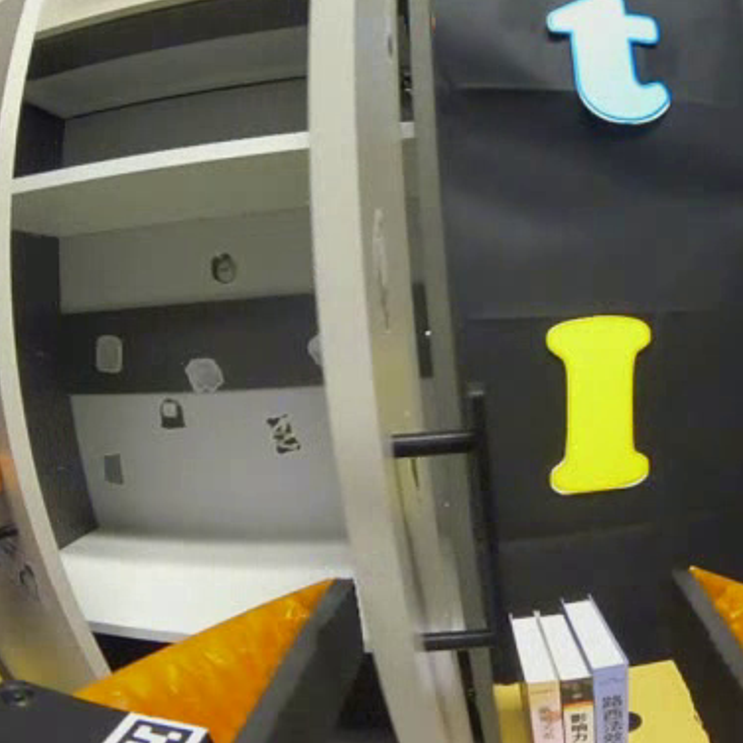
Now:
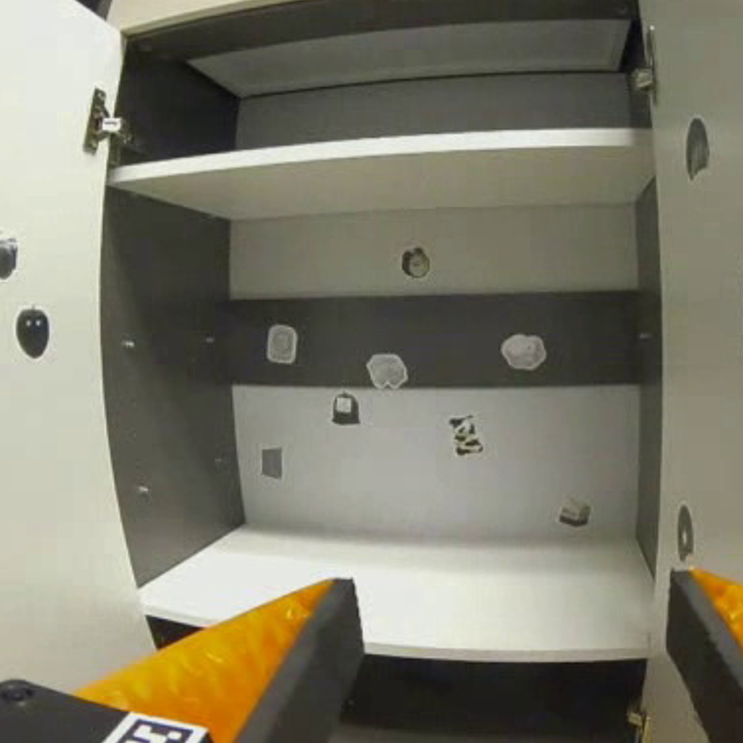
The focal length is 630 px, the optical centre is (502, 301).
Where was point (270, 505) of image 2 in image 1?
[117, 510]
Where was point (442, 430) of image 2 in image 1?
[261, 430]
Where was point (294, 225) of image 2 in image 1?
[113, 239]
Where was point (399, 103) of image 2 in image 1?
[202, 114]
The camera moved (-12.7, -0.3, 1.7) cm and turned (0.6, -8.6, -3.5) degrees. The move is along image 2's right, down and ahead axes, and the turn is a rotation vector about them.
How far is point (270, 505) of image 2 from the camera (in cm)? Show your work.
Same point in image 1: (117, 510)
Lens distortion: too large to triangulate
Depth ≈ 75.4 cm
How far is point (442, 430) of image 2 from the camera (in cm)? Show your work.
Same point in image 1: (261, 430)
Lens distortion: too large to triangulate
Depth ≈ 75.5 cm
